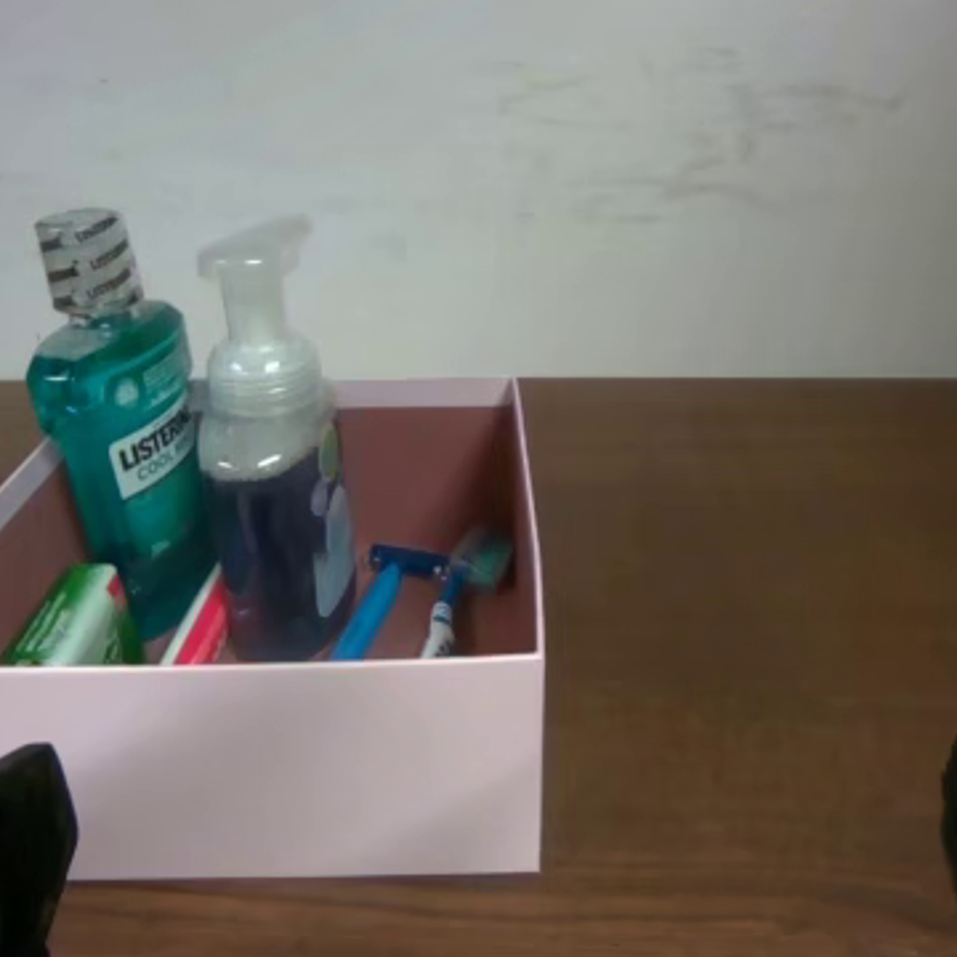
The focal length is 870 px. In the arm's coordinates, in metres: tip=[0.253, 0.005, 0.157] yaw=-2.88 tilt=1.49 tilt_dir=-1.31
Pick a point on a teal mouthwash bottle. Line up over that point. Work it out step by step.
Teal mouthwash bottle: at (110, 362)
Spot straight below the gripper: below the picture
Gap right in the picture ~ -0.141 m
Gap up in the picture ~ 0.232 m
Picture right, in the arm's axes = (cos(yaw), sin(yaw)) = (cos(-2.88), sin(-2.88)) = (-0.966, -0.259)
Picture up, in the arm's axes = (-sin(yaw), cos(yaw)) = (0.259, -0.966)
Move = gap right * picture right + gap up * picture up = -0.141 * (-0.966, -0.259) + 0.232 * (0.259, -0.966) = (0.196, -0.188) m
New position = tip + move = (0.253, 0.005) + (0.196, -0.188) = (0.449, -0.183) m
Distance to move = sqrt(0.196**2 + (-0.188)**2) = 0.272 m
Lined up before moving (within 0.02 m)? 0.272 >= 0.02, so no
